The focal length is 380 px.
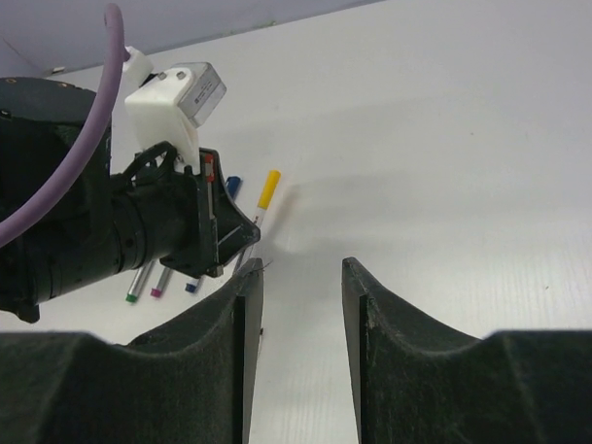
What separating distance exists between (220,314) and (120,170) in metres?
0.51

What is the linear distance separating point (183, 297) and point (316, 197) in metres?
0.17

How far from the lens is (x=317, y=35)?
0.54 m

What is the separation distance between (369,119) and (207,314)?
1.247 ft

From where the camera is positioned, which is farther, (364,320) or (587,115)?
(587,115)

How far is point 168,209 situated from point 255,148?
0.730ft

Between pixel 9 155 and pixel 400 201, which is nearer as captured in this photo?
pixel 9 155

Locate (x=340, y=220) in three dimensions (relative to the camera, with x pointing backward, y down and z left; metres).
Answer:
(-0.379, -0.002, -0.044)

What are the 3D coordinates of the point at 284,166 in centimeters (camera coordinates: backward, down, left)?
(-43.8, -6.3, 1.3)

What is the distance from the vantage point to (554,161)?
1.093ft

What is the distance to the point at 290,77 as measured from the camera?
51.1cm

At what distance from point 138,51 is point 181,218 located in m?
0.12

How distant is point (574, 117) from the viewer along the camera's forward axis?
0.35 m

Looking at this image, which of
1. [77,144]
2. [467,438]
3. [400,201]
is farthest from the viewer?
[400,201]

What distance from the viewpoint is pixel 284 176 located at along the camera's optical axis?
1.414 ft

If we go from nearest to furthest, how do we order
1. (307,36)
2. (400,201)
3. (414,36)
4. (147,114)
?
(147,114) < (400,201) < (414,36) < (307,36)

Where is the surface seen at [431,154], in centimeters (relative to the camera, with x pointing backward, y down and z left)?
(-38.0, -6.7, -13.6)

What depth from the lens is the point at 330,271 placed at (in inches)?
14.08

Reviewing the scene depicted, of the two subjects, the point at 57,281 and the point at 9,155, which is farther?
the point at 57,281

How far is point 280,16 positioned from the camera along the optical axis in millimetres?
611

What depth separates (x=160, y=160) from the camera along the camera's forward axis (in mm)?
274

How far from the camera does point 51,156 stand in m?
0.18

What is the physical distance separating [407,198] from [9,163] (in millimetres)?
305
